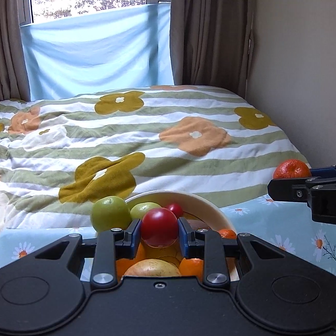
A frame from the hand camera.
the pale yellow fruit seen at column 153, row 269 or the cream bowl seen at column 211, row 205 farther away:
the cream bowl
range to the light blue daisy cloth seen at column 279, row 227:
29.3 cm
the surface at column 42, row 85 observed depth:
119.6 cm
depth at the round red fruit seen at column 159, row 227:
13.6 cm
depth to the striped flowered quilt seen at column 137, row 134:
79.1 cm
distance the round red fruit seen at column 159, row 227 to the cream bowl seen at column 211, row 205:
16.5 cm
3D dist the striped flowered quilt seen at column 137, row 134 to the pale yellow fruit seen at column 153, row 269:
67.1 cm
